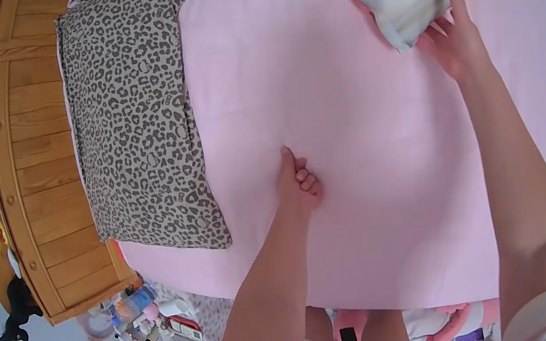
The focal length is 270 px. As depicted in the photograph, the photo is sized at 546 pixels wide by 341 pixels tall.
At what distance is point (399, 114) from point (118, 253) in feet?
2.930

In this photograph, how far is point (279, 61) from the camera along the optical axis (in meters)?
0.488

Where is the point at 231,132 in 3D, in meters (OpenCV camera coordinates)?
(-0.087, -0.077, 0.550)

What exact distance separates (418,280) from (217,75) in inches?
23.87

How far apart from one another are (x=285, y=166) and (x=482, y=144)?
35.9cm

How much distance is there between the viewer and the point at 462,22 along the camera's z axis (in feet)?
0.746

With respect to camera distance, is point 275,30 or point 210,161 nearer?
point 275,30

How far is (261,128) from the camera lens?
0.532 m

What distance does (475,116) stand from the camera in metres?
0.237

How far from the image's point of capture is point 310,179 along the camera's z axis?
0.502 m

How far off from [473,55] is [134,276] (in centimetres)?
106.2

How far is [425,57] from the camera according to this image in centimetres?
37.8

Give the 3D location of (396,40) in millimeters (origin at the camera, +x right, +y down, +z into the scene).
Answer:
(179, -194, 337)

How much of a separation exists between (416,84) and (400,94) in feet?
0.113

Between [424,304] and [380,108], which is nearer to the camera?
[380,108]

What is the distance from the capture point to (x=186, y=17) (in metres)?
0.515

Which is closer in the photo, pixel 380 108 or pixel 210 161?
pixel 380 108

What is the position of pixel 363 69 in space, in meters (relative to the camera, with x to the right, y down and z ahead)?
(0.159, -0.180, 0.436)

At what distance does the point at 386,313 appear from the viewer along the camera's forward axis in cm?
63.4

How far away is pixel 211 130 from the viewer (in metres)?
0.558

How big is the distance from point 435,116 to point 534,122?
214mm
